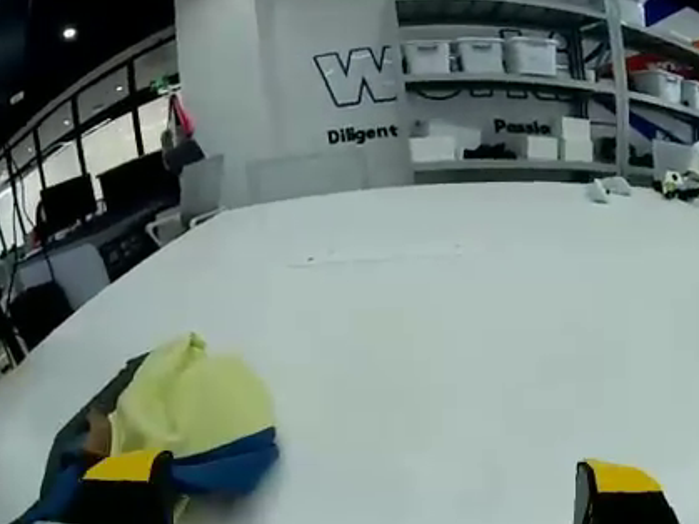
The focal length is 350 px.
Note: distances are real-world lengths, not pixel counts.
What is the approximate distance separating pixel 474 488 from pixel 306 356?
214 mm

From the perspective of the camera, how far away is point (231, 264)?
28.69 inches

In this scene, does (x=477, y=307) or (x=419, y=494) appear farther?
(x=477, y=307)

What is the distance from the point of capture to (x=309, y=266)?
2.039 feet

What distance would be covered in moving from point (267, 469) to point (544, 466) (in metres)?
0.184

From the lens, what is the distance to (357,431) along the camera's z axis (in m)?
0.232

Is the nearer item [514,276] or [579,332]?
[579,332]

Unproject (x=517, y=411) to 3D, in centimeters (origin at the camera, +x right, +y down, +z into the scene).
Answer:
(12.3, 10.7, 22.0)

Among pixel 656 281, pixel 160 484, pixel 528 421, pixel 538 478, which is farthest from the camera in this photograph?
pixel 656 281

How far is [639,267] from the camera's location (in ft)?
1.324

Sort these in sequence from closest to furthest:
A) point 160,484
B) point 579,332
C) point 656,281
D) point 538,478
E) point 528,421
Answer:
point 160,484 < point 538,478 < point 528,421 < point 579,332 < point 656,281

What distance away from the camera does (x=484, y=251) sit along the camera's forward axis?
56.0cm

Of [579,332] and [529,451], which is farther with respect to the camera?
[579,332]

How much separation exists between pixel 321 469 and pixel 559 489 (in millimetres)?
153

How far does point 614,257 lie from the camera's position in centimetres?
45.4

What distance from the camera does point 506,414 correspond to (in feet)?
0.719

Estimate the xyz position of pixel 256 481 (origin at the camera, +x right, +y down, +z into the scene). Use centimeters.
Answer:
(-6.4, 14.3, 19.5)

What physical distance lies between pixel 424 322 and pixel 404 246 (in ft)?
0.983

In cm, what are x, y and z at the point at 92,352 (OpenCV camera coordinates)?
(-40.2, 12.7, 42.7)

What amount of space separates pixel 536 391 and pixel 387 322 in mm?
184

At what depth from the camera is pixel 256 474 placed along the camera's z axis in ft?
0.647

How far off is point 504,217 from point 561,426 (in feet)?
2.118

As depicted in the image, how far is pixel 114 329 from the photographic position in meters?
0.499
